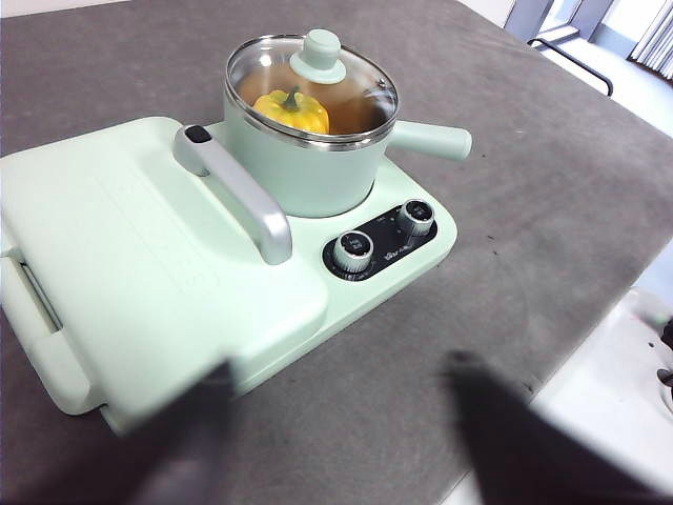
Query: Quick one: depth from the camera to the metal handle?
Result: Roughly 0.350 meters.
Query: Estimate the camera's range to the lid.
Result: Roughly 0.397 meters.
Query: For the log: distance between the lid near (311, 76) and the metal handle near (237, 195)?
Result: Roughly 0.126 meters.
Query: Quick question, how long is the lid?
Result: Roughly 0.152 meters.
